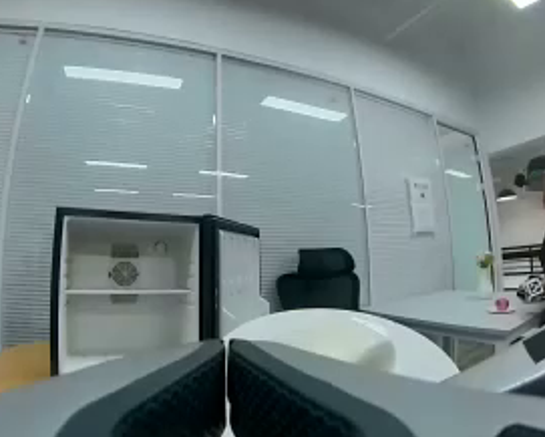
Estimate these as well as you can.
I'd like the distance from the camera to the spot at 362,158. around 2202 mm
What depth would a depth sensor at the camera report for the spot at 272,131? around 1842 mm
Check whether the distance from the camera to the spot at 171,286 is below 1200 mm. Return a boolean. true
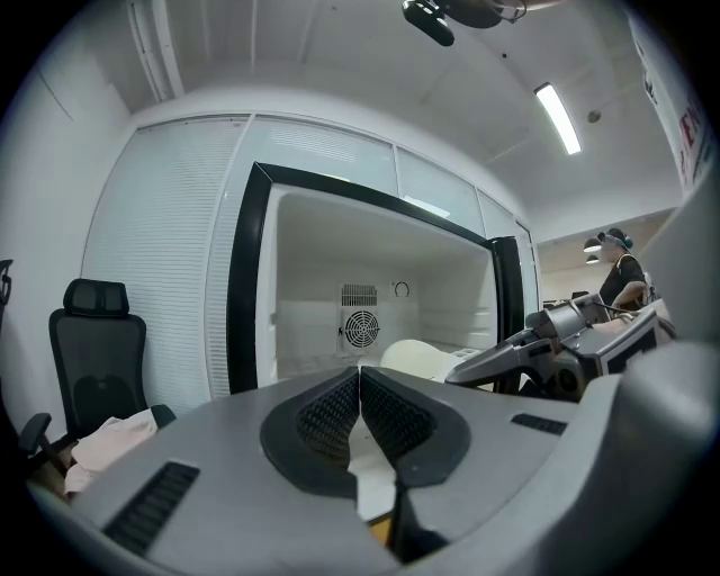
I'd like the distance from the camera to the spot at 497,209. around 1734 mm
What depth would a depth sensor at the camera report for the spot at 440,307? around 373 mm
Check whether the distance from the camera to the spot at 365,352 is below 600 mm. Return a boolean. true
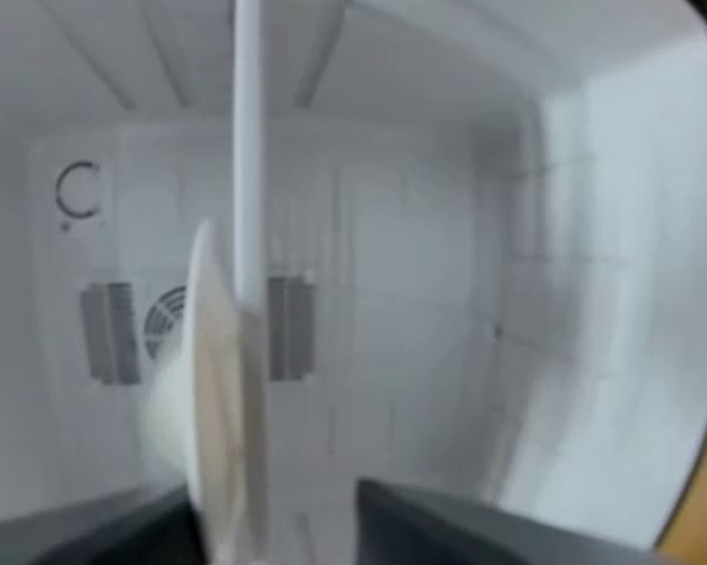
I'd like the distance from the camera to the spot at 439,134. around 280 mm
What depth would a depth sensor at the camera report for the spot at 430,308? around 291 mm
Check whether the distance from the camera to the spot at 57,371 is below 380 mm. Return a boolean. true
